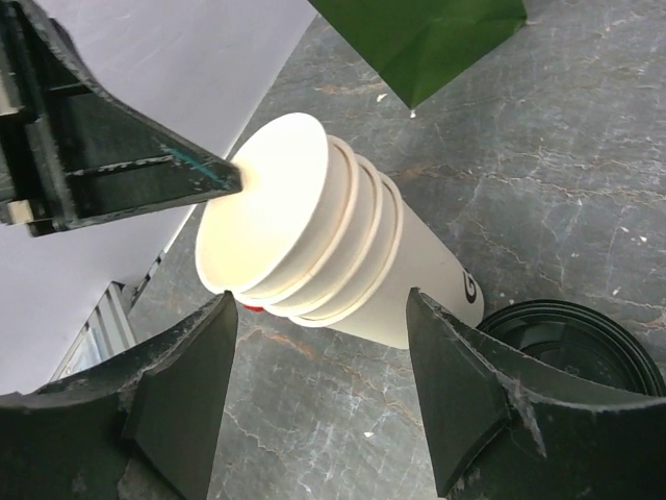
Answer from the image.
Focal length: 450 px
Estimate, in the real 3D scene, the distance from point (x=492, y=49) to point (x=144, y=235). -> 508 millimeters
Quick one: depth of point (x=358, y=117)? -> 428 millimeters
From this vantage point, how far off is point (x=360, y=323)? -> 217 millimeters
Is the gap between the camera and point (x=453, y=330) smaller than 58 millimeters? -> no
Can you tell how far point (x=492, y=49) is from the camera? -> 355 millimeters
